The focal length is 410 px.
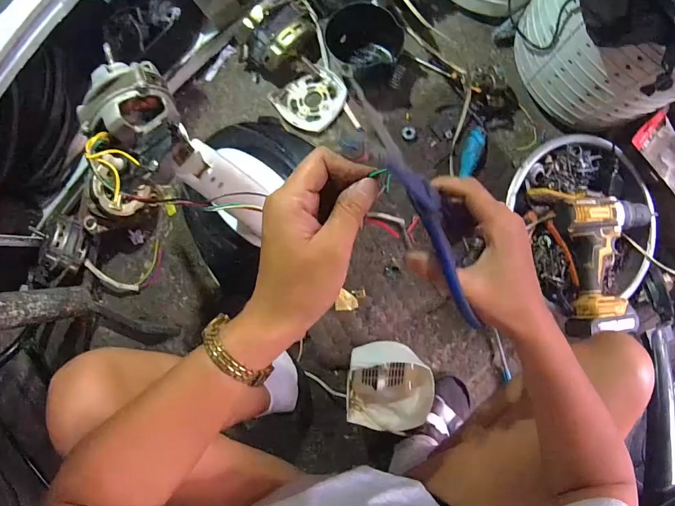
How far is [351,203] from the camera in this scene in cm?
26.0

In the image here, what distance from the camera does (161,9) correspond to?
0.544 metres

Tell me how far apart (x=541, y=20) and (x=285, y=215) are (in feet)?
1.725

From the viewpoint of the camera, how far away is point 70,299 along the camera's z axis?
637 mm

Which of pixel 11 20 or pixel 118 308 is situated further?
pixel 118 308

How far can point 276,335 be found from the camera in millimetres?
254

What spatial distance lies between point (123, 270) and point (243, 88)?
0.438m

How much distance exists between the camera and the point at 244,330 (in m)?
0.254

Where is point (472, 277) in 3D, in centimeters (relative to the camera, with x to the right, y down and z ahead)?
(9.7, 1.8, 28.6)

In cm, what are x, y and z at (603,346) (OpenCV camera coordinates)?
(29.4, 10.8, 37.8)

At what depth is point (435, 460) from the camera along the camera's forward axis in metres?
0.449

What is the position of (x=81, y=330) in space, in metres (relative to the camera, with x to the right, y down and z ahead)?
(-0.578, 0.182, 0.783)

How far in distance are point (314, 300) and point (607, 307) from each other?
488 mm

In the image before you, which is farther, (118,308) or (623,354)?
(118,308)

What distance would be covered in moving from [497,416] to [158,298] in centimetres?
63.7

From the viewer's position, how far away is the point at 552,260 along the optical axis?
0.588 m

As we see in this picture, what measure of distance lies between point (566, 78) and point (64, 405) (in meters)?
0.733

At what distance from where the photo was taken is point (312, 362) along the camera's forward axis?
0.694m

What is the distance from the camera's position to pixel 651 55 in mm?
324

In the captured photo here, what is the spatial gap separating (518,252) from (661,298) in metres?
0.501
